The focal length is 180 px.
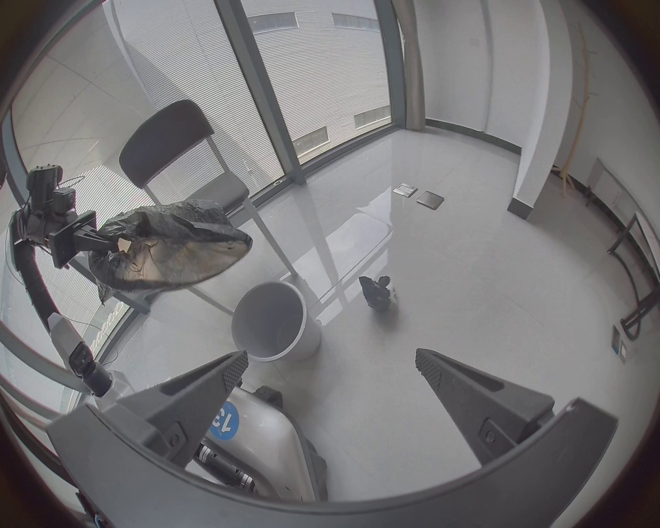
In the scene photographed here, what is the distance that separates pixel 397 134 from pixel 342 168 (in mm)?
905

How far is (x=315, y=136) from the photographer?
1264 millimetres

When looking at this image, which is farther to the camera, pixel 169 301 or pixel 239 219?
pixel 169 301

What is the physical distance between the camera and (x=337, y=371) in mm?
541

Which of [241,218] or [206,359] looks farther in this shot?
[206,359]

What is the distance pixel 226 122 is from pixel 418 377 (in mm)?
1588

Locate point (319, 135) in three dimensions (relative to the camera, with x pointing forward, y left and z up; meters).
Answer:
(1.283, 0.088, 1.064)

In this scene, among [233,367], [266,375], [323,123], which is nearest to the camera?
[233,367]

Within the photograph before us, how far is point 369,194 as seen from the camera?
103.6 centimetres

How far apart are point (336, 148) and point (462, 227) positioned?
1230 mm

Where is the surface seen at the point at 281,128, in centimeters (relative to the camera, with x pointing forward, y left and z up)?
(92.2, 30.1, 84.2)

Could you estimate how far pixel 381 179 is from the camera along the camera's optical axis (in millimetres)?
1103

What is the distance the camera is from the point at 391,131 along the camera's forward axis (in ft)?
5.388

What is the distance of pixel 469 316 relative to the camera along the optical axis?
0.530m

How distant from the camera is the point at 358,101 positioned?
129.3 centimetres

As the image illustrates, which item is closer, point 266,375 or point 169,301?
point 266,375

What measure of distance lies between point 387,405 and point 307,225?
2.956 feet

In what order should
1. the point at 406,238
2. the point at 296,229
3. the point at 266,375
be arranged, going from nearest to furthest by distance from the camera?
the point at 266,375, the point at 406,238, the point at 296,229

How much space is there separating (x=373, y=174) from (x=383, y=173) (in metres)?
0.076

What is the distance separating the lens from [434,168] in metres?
1.081

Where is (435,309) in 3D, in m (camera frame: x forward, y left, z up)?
(0.580, -0.387, -0.164)

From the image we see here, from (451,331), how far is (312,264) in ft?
2.067

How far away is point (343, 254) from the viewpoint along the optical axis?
0.814 m
